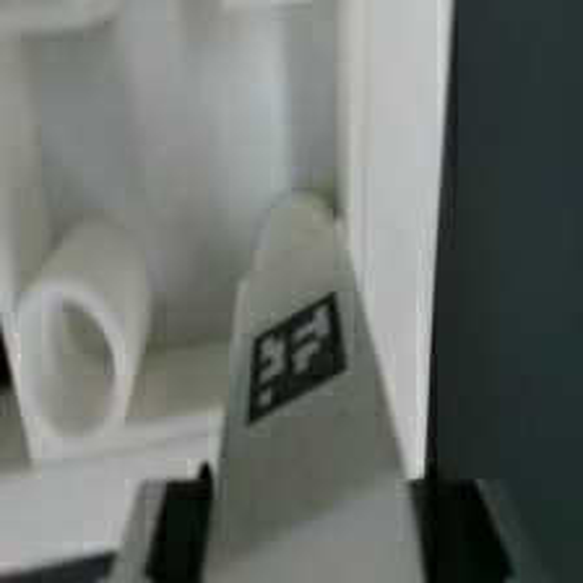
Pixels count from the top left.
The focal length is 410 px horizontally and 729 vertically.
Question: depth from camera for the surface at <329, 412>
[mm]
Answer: 76 millimeters from the camera.

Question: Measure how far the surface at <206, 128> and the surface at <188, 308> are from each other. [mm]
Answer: I'd say 38 millimeters.

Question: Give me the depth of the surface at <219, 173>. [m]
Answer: The surface at <219, 173> sits about 0.137 meters away.

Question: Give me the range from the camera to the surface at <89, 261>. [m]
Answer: That's 0.127 meters.

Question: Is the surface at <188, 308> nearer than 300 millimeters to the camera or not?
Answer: Yes

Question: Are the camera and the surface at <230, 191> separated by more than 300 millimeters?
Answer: No

